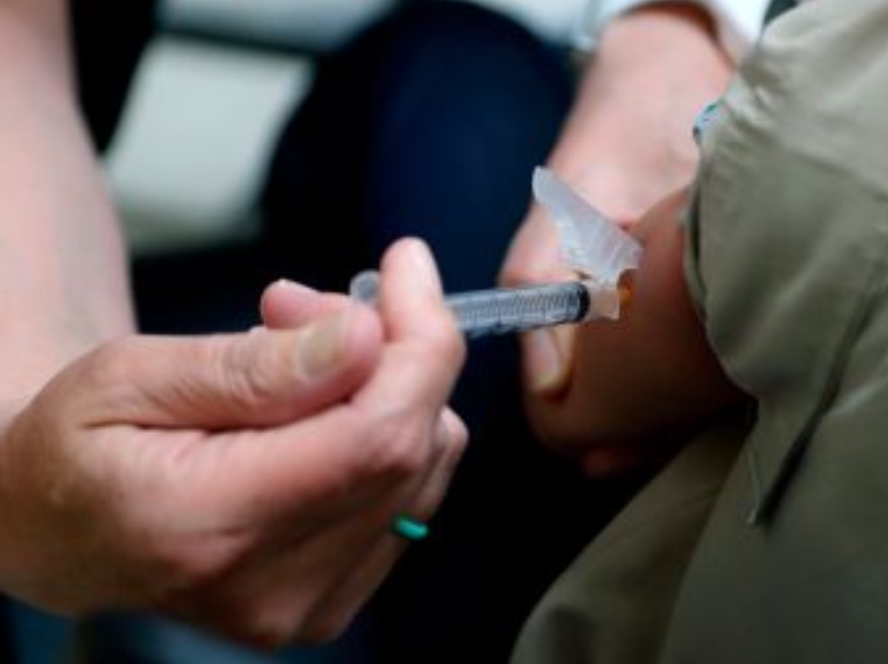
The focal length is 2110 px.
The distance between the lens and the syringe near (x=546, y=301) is 59.3 centimetres.
